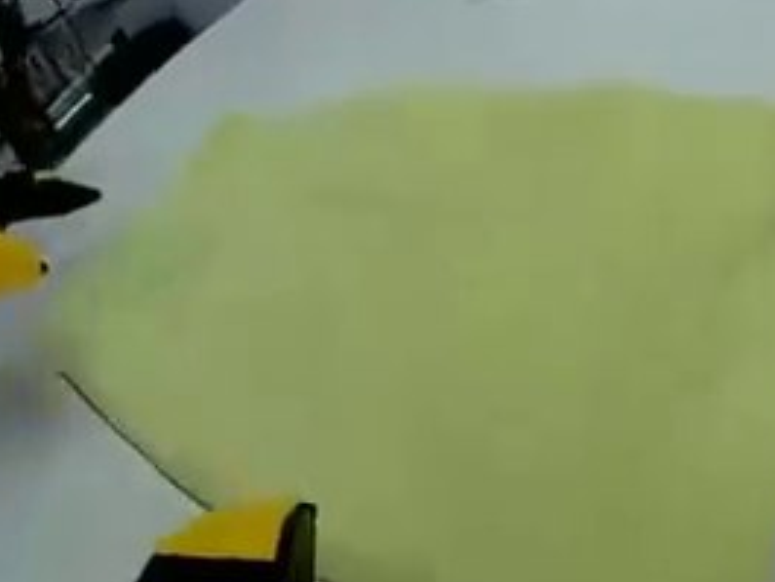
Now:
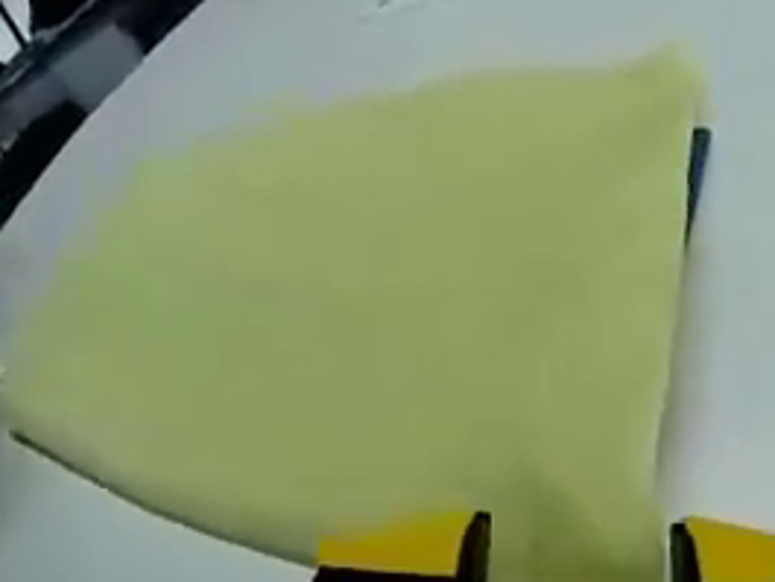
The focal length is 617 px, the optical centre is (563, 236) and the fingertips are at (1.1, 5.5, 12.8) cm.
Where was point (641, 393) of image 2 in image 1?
out of view
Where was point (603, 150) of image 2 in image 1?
[745, 200]
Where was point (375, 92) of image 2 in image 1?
[494, 79]
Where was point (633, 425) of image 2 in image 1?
[761, 519]
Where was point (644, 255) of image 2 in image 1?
out of view
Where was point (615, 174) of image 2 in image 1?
[759, 229]
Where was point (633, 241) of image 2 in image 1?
[774, 307]
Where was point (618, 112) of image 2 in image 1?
[768, 161]
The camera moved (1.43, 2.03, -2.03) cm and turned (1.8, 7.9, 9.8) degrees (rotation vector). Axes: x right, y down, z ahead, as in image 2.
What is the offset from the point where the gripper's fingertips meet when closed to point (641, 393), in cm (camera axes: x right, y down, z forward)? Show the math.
In image 1: out of view, so can't triangulate
Estimated depth ≈ 15.0 cm
Right of the camera = (x - centre x) * depth / focal length = (641 - 563) * 15.0 / 617 = 1.9 cm
Down from the camera = (y - centre y) * depth / focal length = (393 - 236) * 15.0 / 617 = 3.8 cm
Offset = (right, down, depth) - fingertips = (1.9, 3.8, 15.0) - (1.1, 5.5, 12.8) = (0.8, -1.7, 2.2) cm
Between the fingers? no
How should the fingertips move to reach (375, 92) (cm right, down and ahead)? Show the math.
In image 1: (494, 79)
Lens distortion: too large to triangulate
Estimated depth ≈ 32.8 cm
Right of the camera ≈ -10.5 cm
Down from the camera ≈ -8.1 cm
Offset = (right, down, depth) - fingertips = (-10.5, -8.1, 32.8) - (1.1, 5.5, 12.8) = (-11.6, -13.6, 20.0) cm
Between the fingers? no
